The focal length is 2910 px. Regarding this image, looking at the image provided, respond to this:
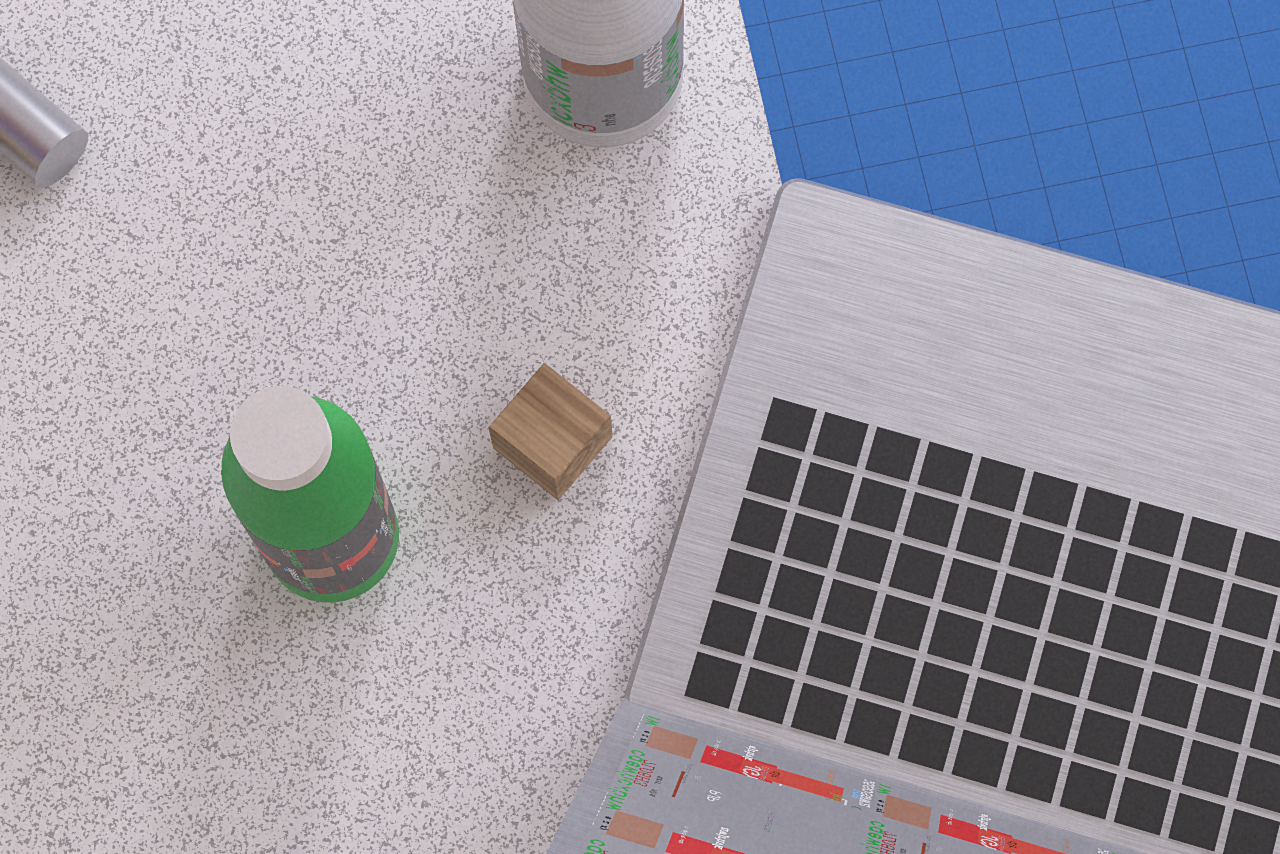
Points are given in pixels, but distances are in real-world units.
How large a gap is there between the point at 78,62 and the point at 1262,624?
475 mm

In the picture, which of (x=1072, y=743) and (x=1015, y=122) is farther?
(x=1015, y=122)

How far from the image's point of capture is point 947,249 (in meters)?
1.04

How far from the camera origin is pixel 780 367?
103.2 centimetres

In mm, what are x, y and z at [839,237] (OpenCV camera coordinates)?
(72, -68, 1045)

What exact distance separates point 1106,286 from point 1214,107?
86 mm

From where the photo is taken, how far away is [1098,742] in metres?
1.00

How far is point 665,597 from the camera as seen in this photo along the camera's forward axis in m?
1.01

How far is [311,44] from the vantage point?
108.0 centimetres

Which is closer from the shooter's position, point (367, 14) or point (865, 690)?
point (865, 690)

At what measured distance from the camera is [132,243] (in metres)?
1.06

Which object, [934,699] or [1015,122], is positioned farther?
[1015,122]

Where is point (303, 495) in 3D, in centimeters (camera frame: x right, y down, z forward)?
(-10.5, 2.1, 91.2)

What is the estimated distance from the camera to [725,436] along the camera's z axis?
3.366 ft

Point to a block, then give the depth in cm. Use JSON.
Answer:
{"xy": [551, 431], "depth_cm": 100.9}

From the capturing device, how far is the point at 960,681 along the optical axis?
39.43 inches

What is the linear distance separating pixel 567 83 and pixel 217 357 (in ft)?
0.53

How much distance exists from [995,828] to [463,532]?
21.3cm
